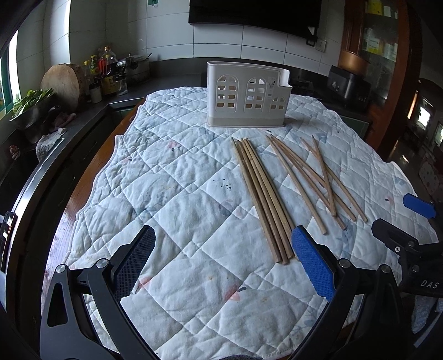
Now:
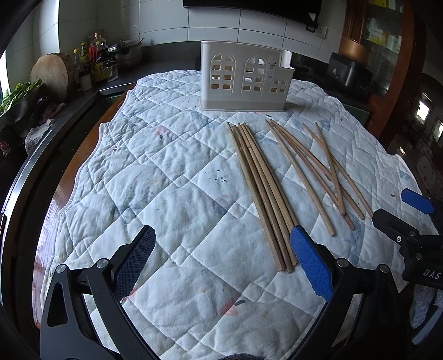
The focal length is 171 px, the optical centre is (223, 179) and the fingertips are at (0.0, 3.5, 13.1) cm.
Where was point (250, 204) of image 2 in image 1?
[251, 207]
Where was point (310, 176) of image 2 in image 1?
[305, 184]
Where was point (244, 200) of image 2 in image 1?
[246, 204]
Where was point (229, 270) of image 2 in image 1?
[233, 261]
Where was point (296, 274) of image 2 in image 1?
[291, 266]
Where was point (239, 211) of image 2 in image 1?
[241, 213]
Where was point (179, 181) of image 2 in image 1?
[190, 188]
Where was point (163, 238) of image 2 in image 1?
[177, 234]
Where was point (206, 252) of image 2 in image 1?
[213, 246]
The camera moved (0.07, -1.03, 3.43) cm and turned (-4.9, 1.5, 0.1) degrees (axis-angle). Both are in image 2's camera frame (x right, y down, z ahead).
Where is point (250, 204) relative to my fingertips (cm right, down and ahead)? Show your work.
Match in image 1: (251, 207)
Lens distortion: small
Without the rotation = (251, 207) rotated by (4.9, -1.5, -0.1) degrees = (246, 192)
Disparity in y = 192 - 204 = -12 px
Pixels from centre = 192 - 179 = 13 px
Depth = (focal length * move down - pixels from centre * move ahead) / disparity = (171 * (-1.03) - 13 * 3.43) / (-12) = (-176.13 - 44.59) / (-12) = -220.72 / (-12) = 18.4 cm
Right of the camera = (x - centre x) * depth / focal length = (250 - 223) * 18.4 / 171 = 2.9 cm
Down from the camera = (y - centre y) * depth / focal length = (204 - 179) * 18.4 / 171 = 2.7 cm
Offset = (right, down, depth) - fingertips = (2.9, 2.7, 18.4) - (0.0, 3.5, 13.1) = (2.9, -0.8, 5.3) cm
If I closed now, would that point be between the fingertips? no
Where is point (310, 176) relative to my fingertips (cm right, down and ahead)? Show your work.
Match in image 1: (305, 184)
Lens distortion: too large to triangulate
Depth ≈ 22.5 cm
Right of the camera ≈ 12.6 cm
Down from the camera ≈ -0.4 cm
Offset = (right, down, depth) - fingertips = (12.6, -0.4, 22.5) - (0.0, 3.5, 13.1) = (12.6, -3.9, 9.4) cm
If I closed now, would that point be between the fingertips? no
